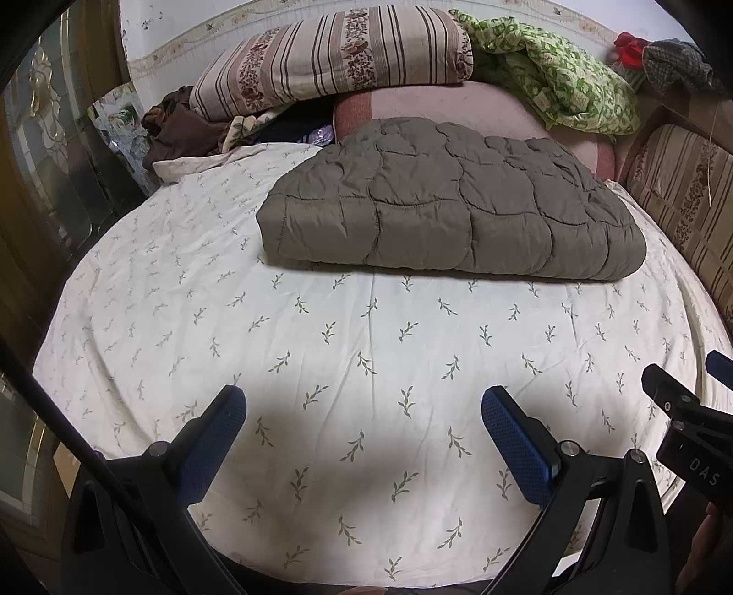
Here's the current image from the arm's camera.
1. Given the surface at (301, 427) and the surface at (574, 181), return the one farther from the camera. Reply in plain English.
It would be the surface at (574, 181).
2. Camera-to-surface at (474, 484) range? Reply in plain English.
Looks like 165 mm.
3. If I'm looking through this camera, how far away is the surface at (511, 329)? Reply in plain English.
It's roughly 259 mm from the lens.
